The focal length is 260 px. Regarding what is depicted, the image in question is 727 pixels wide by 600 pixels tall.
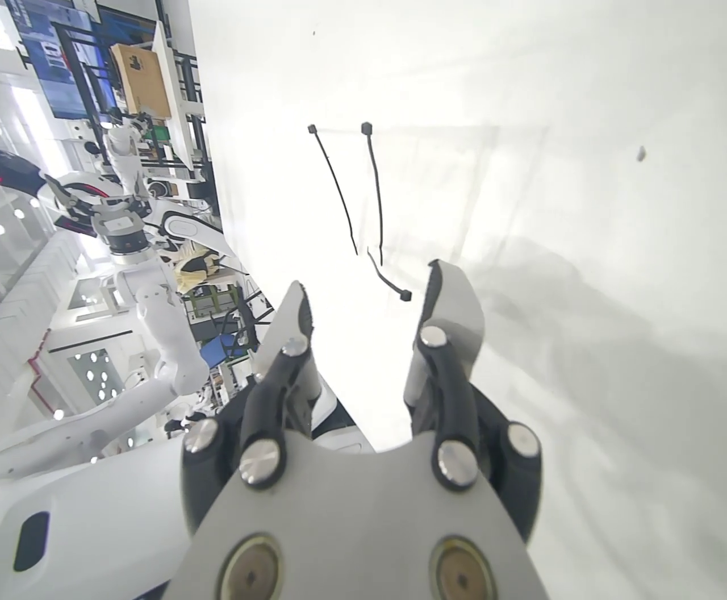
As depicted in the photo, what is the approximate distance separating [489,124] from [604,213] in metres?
0.059

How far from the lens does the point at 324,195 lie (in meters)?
0.247

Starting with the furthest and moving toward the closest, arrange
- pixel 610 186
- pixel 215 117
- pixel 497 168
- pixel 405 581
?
pixel 215 117 > pixel 497 168 > pixel 610 186 > pixel 405 581

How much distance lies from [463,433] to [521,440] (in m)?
0.017

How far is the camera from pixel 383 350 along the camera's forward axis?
218mm

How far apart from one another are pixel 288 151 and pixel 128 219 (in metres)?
0.486

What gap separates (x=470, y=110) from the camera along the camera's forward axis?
0.381ft

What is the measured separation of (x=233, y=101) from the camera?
393mm

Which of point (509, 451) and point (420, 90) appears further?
point (420, 90)

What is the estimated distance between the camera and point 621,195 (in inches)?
3.26

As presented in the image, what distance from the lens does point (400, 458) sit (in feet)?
0.193

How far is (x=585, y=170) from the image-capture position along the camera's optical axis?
0.291 feet

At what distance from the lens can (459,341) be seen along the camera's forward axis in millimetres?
87

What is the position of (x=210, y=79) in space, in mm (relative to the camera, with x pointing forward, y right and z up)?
(465, -315, 371)

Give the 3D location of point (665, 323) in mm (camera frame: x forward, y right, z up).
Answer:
(81, 91, -13)

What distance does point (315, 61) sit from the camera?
0.203 m

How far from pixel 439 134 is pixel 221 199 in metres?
0.718

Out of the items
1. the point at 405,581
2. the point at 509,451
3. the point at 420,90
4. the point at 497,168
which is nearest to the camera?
the point at 405,581

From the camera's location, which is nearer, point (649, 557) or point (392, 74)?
point (649, 557)

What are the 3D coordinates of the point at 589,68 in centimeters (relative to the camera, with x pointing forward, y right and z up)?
(8.2, 6.8, 6.9)

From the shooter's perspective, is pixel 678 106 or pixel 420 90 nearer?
pixel 678 106

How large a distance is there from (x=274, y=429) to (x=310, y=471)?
0.045ft

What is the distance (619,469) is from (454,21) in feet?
0.652
